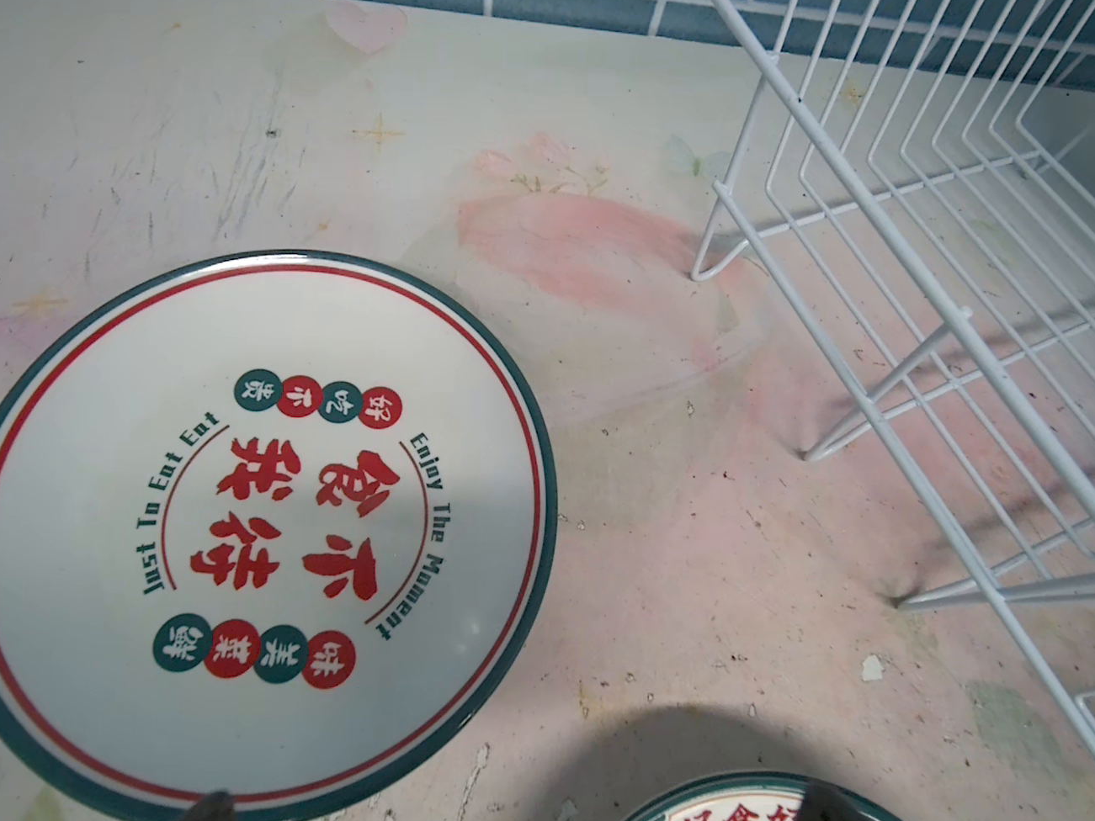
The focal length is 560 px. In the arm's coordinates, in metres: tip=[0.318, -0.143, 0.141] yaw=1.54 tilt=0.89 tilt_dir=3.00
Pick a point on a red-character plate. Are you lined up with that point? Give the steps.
Red-character plate: at (257, 517)
Where the gripper would land, going straight down: (461, 782)
Gap right in the picture ~ -0.082 m
Gap up in the picture ~ 0.087 m
Picture right, in the arm's axes = (cos(yaw), sin(yaw)) = (cos(1.54), sin(1.54)) = (0.031, 1.000)
Picture up, in the arm's axes = (-sin(yaw), cos(yaw)) = (-1.000, 0.031)
Move = gap right * picture right + gap up * picture up = -0.082 * (0.031, 1.000) + 0.087 * (-1.000, 0.031) = (-0.090, -0.079) m
Goal = tip + move = (0.318, -0.143) + (-0.090, -0.079) = (0.228, -0.222) m
Distance to move = sqrt((-0.090)**2 + (-0.079)**2) = 0.120 m
Lined up (within 0.02 m)? 0.120 >= 0.02, so no
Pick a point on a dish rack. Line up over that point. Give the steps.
Dish rack: at (969, 237)
Where the gripper would land, going straight down: (461, 782)
Gap right in the picture ~ 0.310 m
Gap up in the picture ~ 0.284 m
Picture right, in the arm's axes = (cos(yaw), sin(yaw)) = (cos(1.54), sin(1.54)) = (0.031, 1.000)
Picture up, in the arm's axes = (-sin(yaw), cos(yaw)) = (-1.000, 0.031)
Move = gap right * picture right + gap up * picture up = 0.310 * (0.031, 1.000) + 0.284 * (-1.000, 0.031) = (-0.274, 0.319) m
Goal = tip + move = (0.318, -0.143) + (-0.274, 0.319) = (0.044, 0.176) m
Distance to move = sqrt((-0.274)**2 + 0.319**2) = 0.421 m
Lined up before moving (within 0.02 m)? 0.421 >= 0.02, so no
